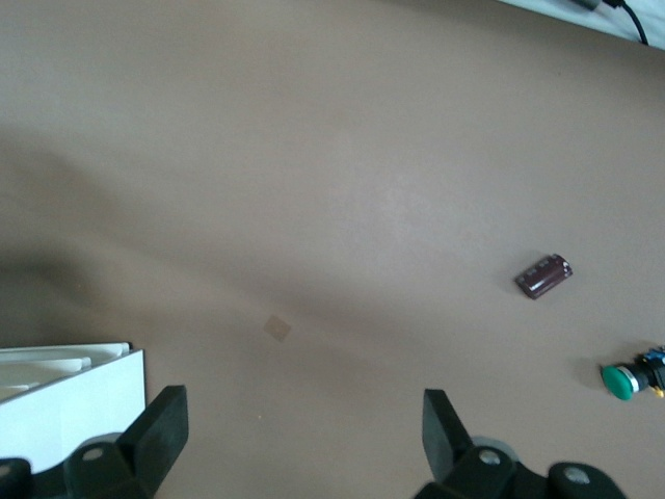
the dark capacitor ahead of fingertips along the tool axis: 278 mm
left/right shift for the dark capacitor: right by 254 mm
